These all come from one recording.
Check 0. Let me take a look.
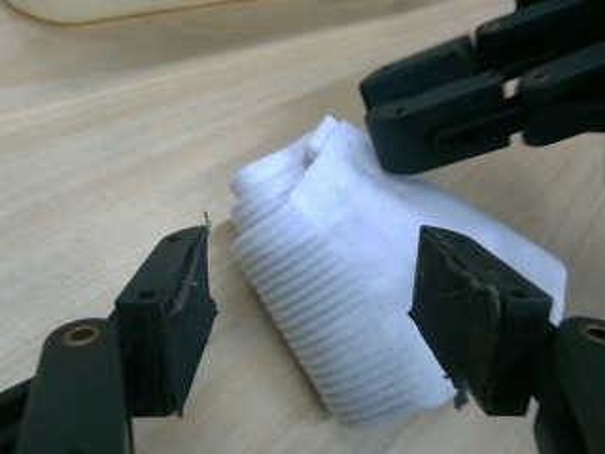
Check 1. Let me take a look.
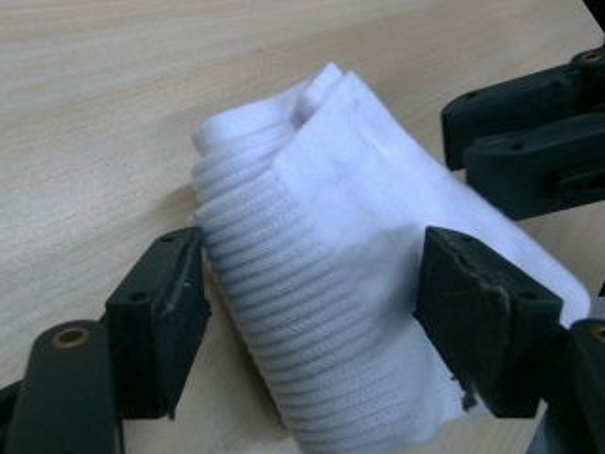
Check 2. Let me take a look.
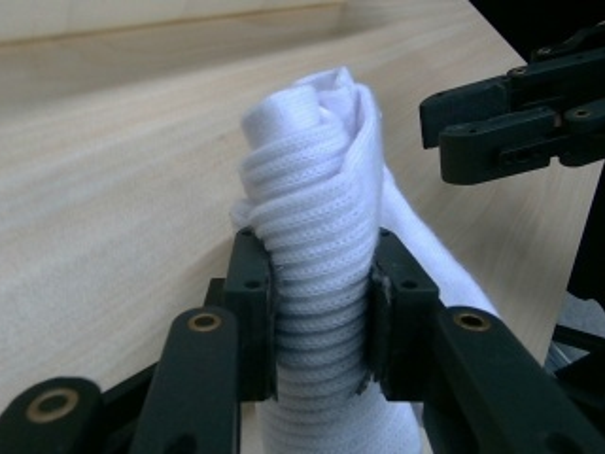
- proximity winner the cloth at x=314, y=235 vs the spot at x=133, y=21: The cloth at x=314, y=235.
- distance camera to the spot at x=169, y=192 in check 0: 152 millimetres.
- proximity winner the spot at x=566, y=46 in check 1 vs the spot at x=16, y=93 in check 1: The spot at x=16, y=93 in check 1.
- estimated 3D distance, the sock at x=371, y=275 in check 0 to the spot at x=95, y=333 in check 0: 85 millimetres.
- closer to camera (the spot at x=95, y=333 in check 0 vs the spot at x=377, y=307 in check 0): The spot at x=95, y=333 in check 0.
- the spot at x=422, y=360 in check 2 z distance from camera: 77 millimetres.
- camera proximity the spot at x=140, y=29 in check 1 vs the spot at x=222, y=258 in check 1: The spot at x=222, y=258 in check 1.
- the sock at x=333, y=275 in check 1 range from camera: 97 millimetres.
